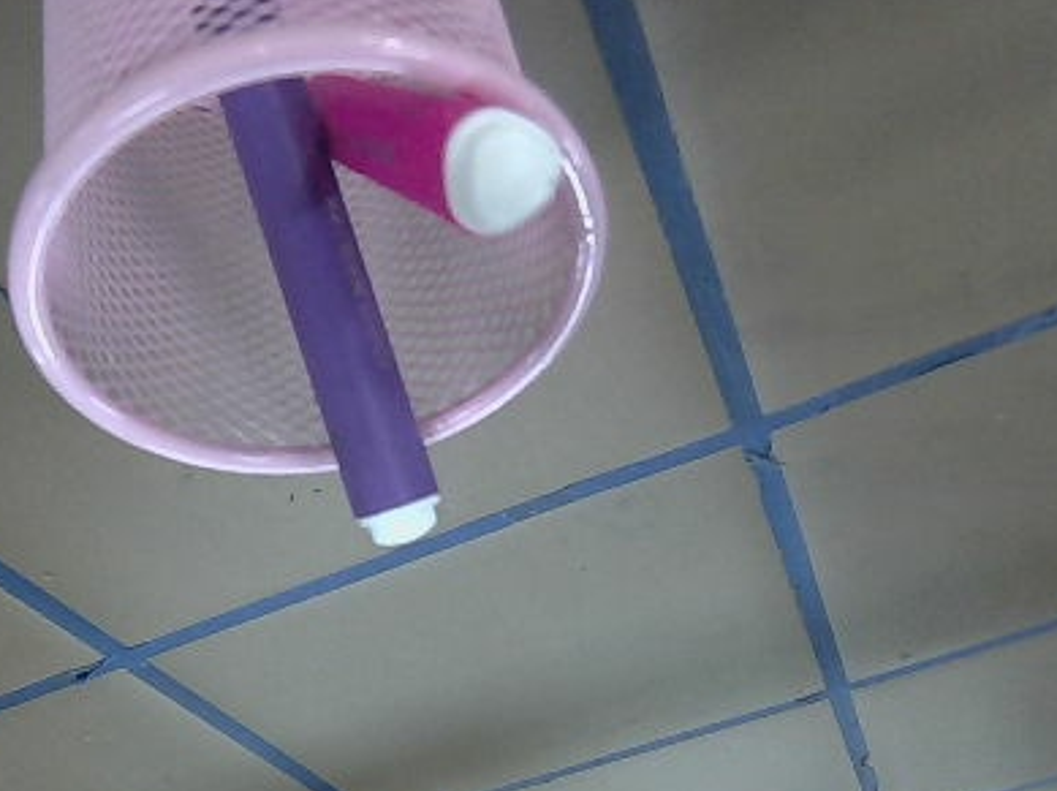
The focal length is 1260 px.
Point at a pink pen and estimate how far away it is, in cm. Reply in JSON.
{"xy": [474, 161], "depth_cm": 15.4}
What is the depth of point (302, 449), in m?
0.231
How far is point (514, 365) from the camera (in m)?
0.217
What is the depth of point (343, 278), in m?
0.194
